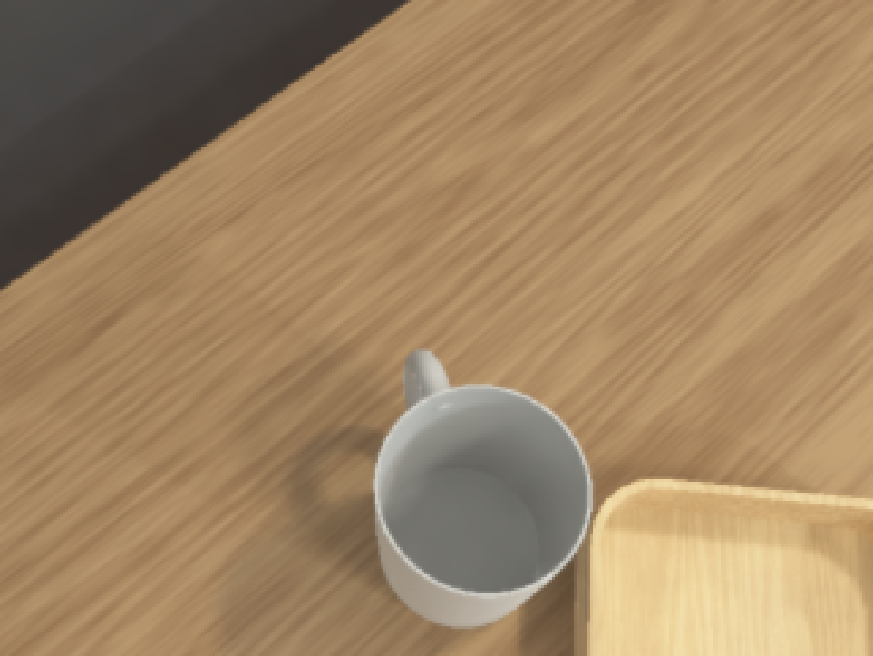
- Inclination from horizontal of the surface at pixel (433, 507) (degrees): 0
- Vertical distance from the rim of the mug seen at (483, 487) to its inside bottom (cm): 8
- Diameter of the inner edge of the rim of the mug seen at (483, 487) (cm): 7
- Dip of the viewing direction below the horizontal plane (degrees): 67
